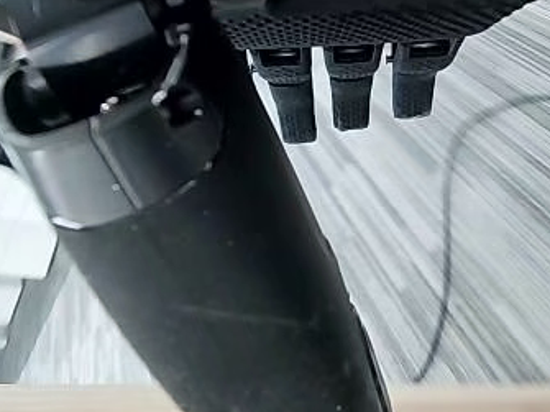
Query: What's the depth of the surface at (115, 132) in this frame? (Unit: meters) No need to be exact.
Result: About 0.06 m from the camera.
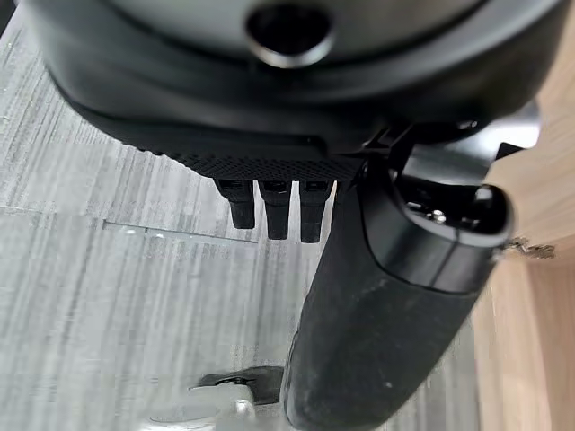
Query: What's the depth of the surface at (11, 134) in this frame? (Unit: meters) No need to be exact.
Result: About 0.53 m from the camera.
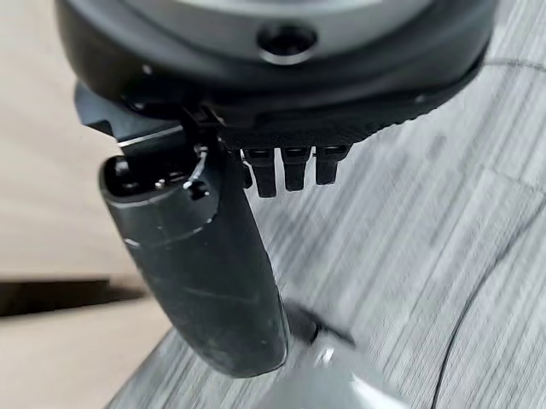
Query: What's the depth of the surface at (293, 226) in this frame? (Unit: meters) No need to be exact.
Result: About 0.58 m from the camera.
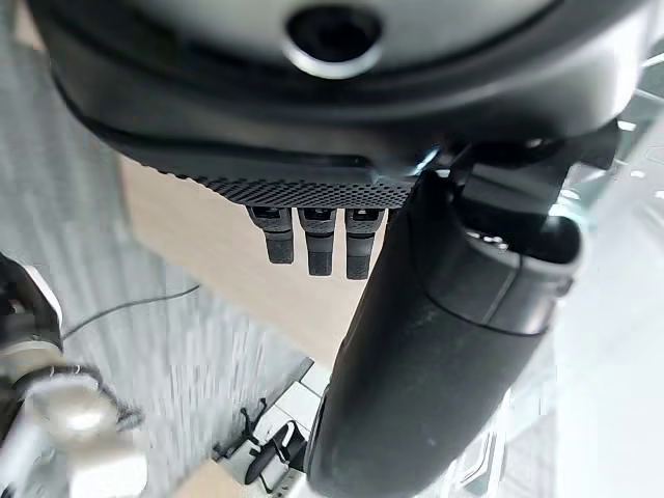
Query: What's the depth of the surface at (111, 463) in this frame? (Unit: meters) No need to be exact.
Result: About 0.31 m from the camera.
